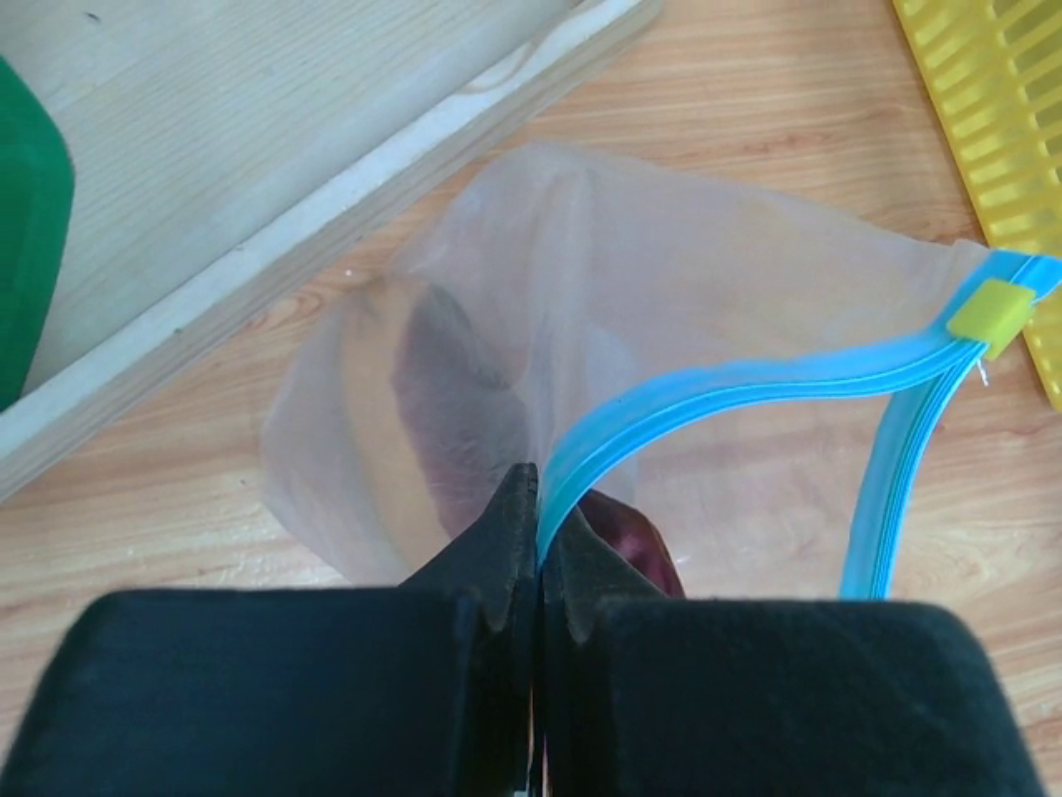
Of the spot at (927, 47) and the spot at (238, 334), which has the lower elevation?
spot at (238, 334)

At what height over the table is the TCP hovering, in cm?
20.7

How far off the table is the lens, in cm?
35.5

